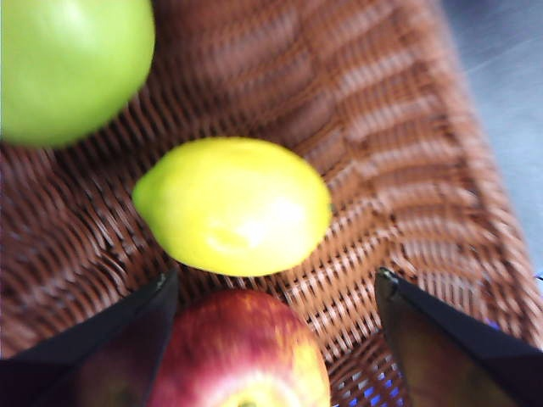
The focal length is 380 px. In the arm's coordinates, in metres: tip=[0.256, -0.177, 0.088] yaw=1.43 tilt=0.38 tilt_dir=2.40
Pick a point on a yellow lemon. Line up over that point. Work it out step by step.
Yellow lemon: pixel (233, 207)
Going straight down, the gripper lands at: (266, 269)
Offset right in the image ≈ -0.014 m
Offset up in the image ≈ 0.025 m
Image right, in the arm's axes = (cos(yaw), sin(yaw)) = (cos(1.43), sin(1.43)) = (0.140, 0.990)
Image up, in the arm's axes = (-sin(yaw), cos(yaw)) = (-0.990, 0.140)
Move = offset right × image right + offset up × image up = -0.014 × (0.140, 0.990) + 0.025 × (-0.990, 0.140) = (-0.027, -0.010) m
Target = tip + move = (0.256, -0.177) + (-0.027, -0.010) = (0.229, -0.187) m
Length of the move = √((-0.027)² + (-0.010)²) = 0.029 m
Lined up before the move (within 0.02 m)? 0.029 ≥ 0.02, so no
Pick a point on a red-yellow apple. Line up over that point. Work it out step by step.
Red-yellow apple: pixel (242, 351)
Going straight down, the gripper lands at: (266, 269)
Offset right in the image ≈ -0.011 m
Offset up in the image ≈ -0.026 m
Image right, in the arm's axes = (cos(yaw), sin(yaw)) = (cos(1.43), sin(1.43)) = (0.140, 0.990)
Image up, in the arm's axes = (-sin(yaw), cos(yaw)) = (-0.990, 0.140)
Move = offset right × image right + offset up × image up = -0.011 × (0.140, 0.990) + (-0.026) × (-0.990, 0.140) = (0.024, -0.015) m
Target = tip + move = (0.256, -0.177) + (0.024, -0.015) = (0.280, -0.192) m
Length of the move = √(0.024² + (-0.015)²) = 0.028 m
Lined up before the move (within 0.02 m)? 0.028 ≥ 0.02, so no
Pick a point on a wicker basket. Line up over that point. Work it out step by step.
Wicker basket: pixel (381, 127)
Going straight down, the gripper lands at: (266, 269)
Offset right in the image ≈ 0.063 m
Offset up in the image ≈ 0.062 m
Image right, in the arm's axes = (cos(yaw), sin(yaw)) = (cos(1.43), sin(1.43)) = (0.140, 0.990)
Image up, in the arm's axes = (-sin(yaw), cos(yaw)) = (-0.990, 0.140)
Move = offset right × image right + offset up × image up = 0.063 × (0.140, 0.990) + 0.062 × (-0.990, 0.140) = (-0.053, 0.071) m
Target = tip + move = (0.256, -0.177) + (-0.053, 0.071) = (0.203, -0.106) m
Length of the move = √((-0.053)² + 0.071²) = 0.089 m
Lined up before the move (within 0.02 m)? 0.089 ≥ 0.02, so no
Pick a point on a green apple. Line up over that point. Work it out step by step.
Green apple: pixel (73, 64)
Going straight down, the gripper lands at: (266, 269)
Offset right in the image ≈ -0.064 m
Offset up in the image ≈ 0.072 m
Image right, in the arm's axes = (cos(yaw), sin(yaw)) = (cos(1.43), sin(1.43)) = (0.140, 0.990)
Image up, in the arm's axes = (-sin(yaw), cos(yaw)) = (-0.990, 0.140)
Move = offset right × image right + offset up × image up = -0.064 × (0.140, 0.990) + 0.072 × (-0.990, 0.140) = (-0.080, -0.053) m
Target = tip + move = (0.256, -0.177) + (-0.080, -0.053) = (0.176, -0.230) m
Length of the move = √((-0.080)² + (-0.053)²) = 0.096 m
Lined up before the move (within 0.02 m)? 0.096 ≥ 0.02, so no
